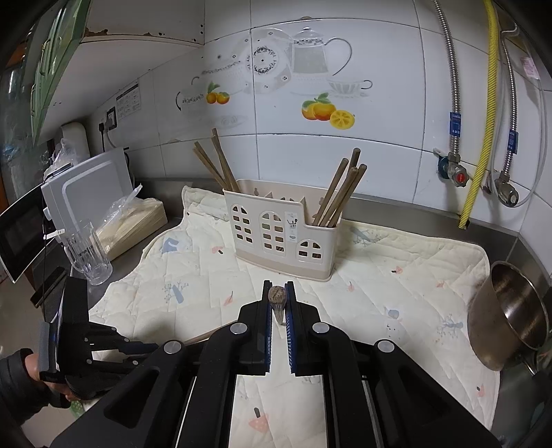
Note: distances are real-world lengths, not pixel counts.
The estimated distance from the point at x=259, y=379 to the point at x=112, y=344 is 199 millimeters.
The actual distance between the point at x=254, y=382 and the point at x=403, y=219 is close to 367 millimeters.
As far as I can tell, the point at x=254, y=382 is 210 millimeters from the camera.
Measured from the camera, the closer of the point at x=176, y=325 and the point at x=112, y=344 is the point at x=112, y=344.
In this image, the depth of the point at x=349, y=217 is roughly 397 millimeters.
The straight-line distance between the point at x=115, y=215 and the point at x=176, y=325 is 376 millimeters.
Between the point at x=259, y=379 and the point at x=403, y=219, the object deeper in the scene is the point at x=403, y=219.
